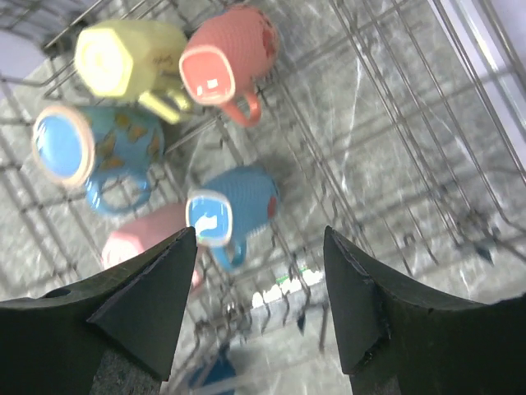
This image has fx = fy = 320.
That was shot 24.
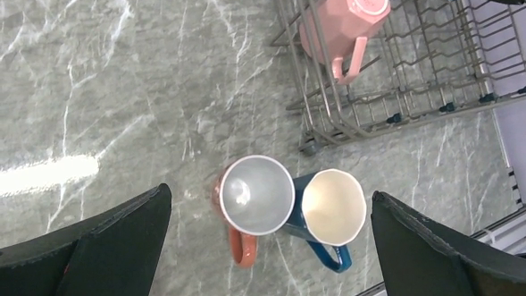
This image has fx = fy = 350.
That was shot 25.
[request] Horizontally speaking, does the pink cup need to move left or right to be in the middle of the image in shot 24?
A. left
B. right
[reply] B
